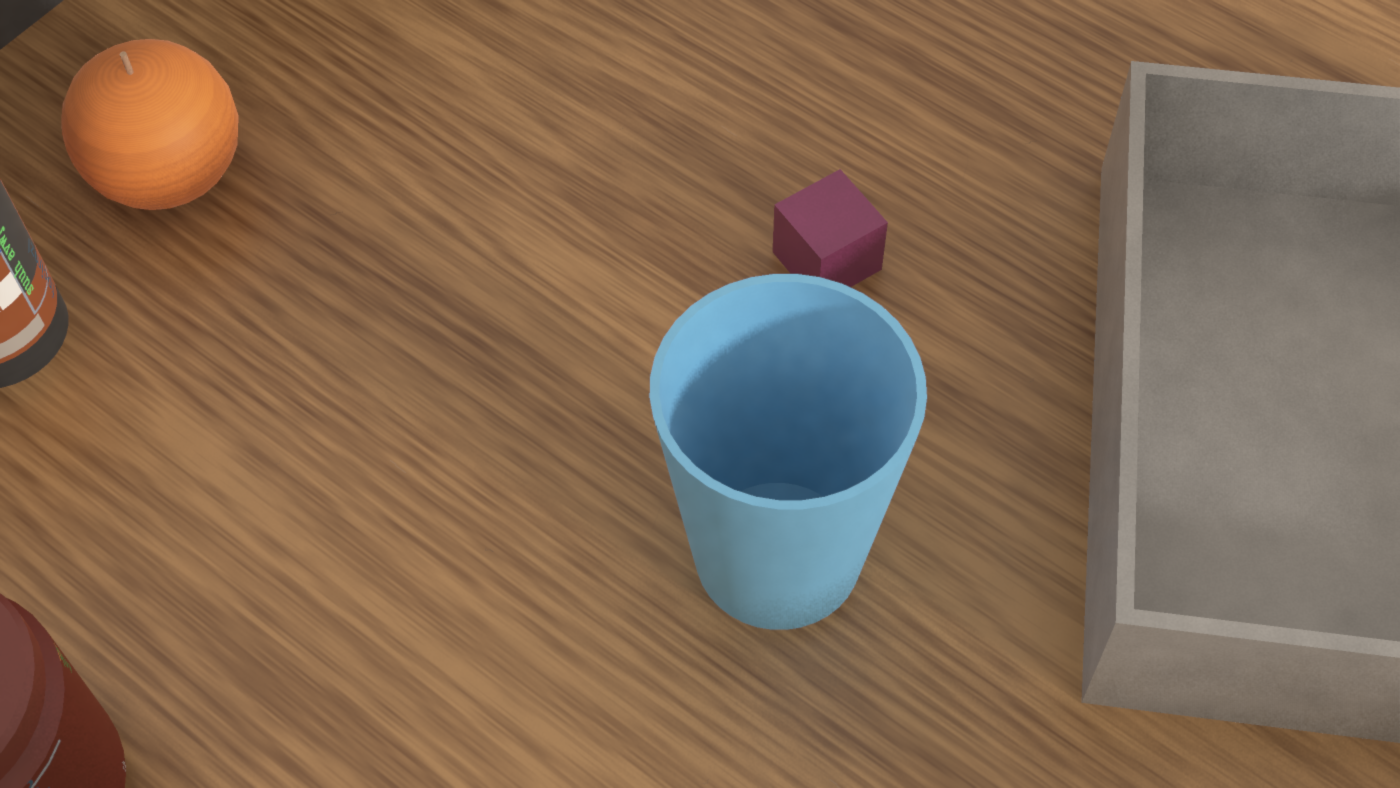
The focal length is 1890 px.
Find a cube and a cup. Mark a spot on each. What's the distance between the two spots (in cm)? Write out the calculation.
Cube: at (830, 232), depth ≈ 70.6 cm
Cup: at (785, 431), depth ≈ 65.6 cm
Offset across the image ≈ 7.6 cm
Depth offset = 70.6 − 65.6 = 5.0 cm
Total distance = √(offset across the image² + depth offset²) = √(7.6² + 5.0²) = 9.1 cm
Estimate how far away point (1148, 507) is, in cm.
67.5
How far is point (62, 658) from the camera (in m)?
0.576
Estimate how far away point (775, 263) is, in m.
0.736
